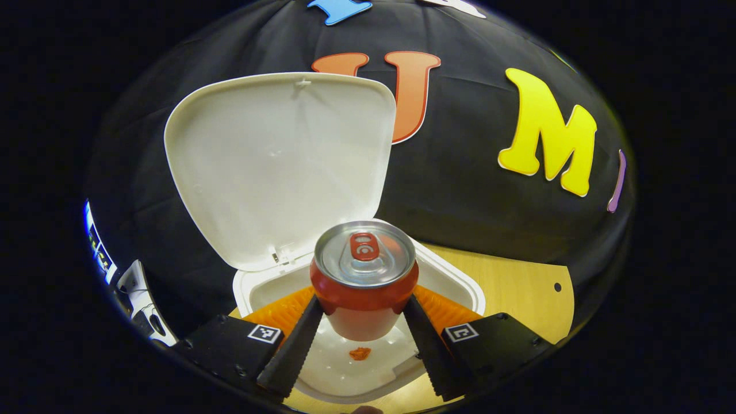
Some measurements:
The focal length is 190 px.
1. Measure pixel [441, 245] to pixel [512, 221], straight line. (in centimeters)
24.4
2. How far off is pixel [265, 114] from whoever took this picture? (in centimeters)
9.1
3. When you look at this picture and think about how far things are from the camera, which would you say is nearer, pixel [354, 177] or pixel [512, 221]?
pixel [354, 177]
4. In this photo, does pixel [441, 245] lie less than 100 cm from the point the shot was taken from? Yes or no?
Yes
5. Need the closer of pixel [304, 324] and pixel [417, 291] to the camera.
pixel [304, 324]
6. Estimate the real-world distance between pixel [319, 216] and pixel [265, 114]. (in centimeters)
11.5
7. How far does the camera sit from pixel [319, 216]? (in centimeters)
17.4
